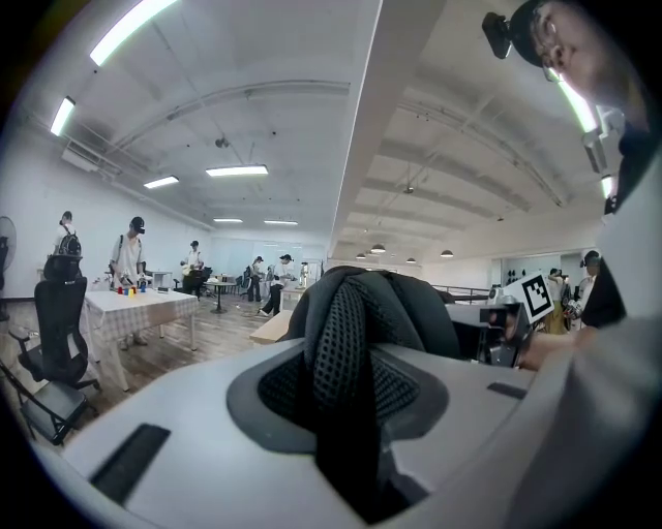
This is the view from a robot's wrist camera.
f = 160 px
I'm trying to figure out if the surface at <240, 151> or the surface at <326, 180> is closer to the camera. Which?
Out of the surface at <240, 151> and the surface at <326, 180>, closest to the camera is the surface at <240, 151>.
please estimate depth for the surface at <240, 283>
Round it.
The camera depth at the surface at <240, 283> is 5.7 m.
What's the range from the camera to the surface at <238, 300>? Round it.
From the lens, the surface at <238, 300> is about 4.9 m away.
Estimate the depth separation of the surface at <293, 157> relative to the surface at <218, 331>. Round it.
With the surface at <218, 331> set to zero depth, the surface at <293, 157> sits at 0.8 m.
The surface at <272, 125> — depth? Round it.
The camera depth at the surface at <272, 125> is 2.1 m.
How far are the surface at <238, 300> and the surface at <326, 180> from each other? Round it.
The direct distance between the surface at <238, 300> and the surface at <326, 180> works out to 4.8 m.
